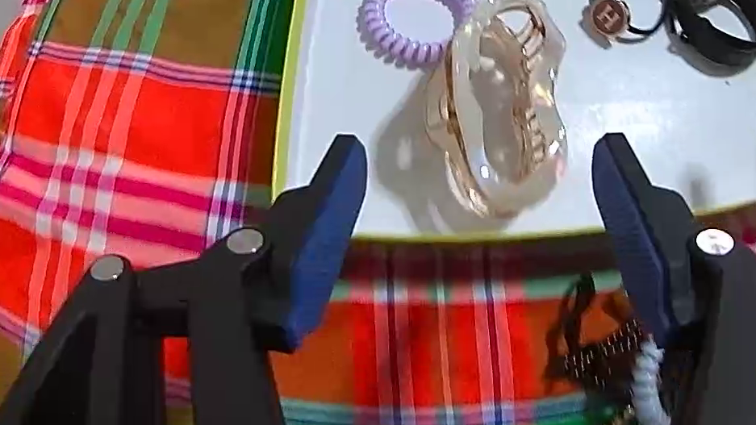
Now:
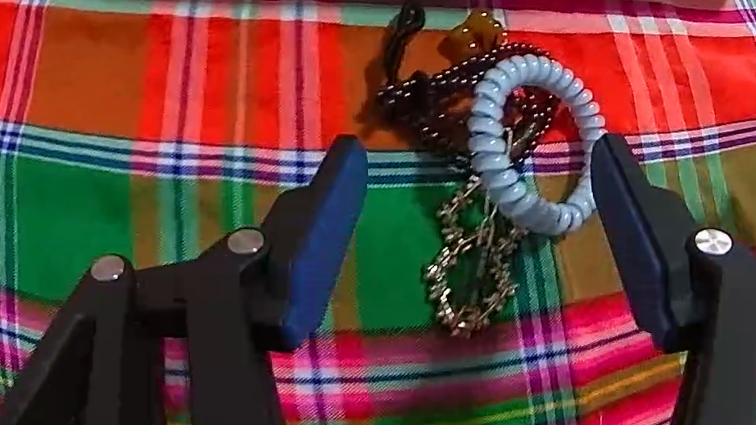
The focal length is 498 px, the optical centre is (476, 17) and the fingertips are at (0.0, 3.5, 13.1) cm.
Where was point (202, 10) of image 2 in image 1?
[399, 294]
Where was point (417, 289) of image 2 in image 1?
out of view
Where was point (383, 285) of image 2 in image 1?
out of view
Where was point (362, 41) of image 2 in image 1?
[544, 312]
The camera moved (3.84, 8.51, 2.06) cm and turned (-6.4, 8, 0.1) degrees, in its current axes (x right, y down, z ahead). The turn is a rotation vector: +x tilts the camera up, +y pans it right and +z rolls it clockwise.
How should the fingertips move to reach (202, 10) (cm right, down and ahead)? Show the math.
Same point in image 1: (399, 294)
Lens distortion: too large to triangulate
Estimated depth ≈ 14.3 cm
Right of the camera ≈ -8.8 cm
Down from the camera ≈ -0.2 cm
From the fingertips = (right, down, depth) - fingertips = (-8.8, -0.2, 14.3) - (0.0, 3.5, 13.1) = (-8.8, -3.7, 1.2) cm
Between the fingers? no
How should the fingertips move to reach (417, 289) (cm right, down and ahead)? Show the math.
Same point in image 1: out of view, so can't triangulate
Estimated depth ≈ 12.3 cm
Right of the camera ≈ -1.6 cm
Down from the camera ≈ 7.6 cm
From the fingertips = (right, down, depth) - fingertips = (-1.6, 7.6, 12.3) - (0.0, 3.5, 13.1) = (-1.6, 4.1, -0.8) cm
Between the fingers? no
